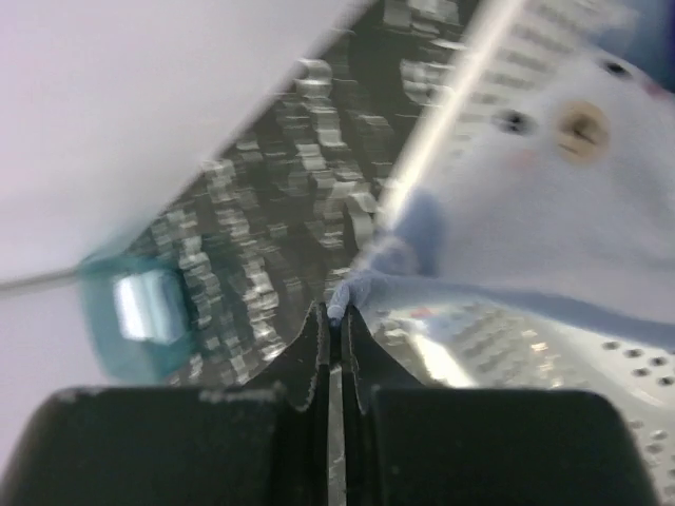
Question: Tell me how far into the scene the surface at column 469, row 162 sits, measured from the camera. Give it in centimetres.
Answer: The depth is 18.6 cm.

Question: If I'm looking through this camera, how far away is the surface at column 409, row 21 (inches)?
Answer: 11.9 in or so.

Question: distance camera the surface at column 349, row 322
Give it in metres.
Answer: Close to 0.118 m.

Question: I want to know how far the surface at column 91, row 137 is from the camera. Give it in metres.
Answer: Close to 0.411 m.

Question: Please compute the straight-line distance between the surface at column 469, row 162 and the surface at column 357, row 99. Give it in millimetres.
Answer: roughly 194 mm

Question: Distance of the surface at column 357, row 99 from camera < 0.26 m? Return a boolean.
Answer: False

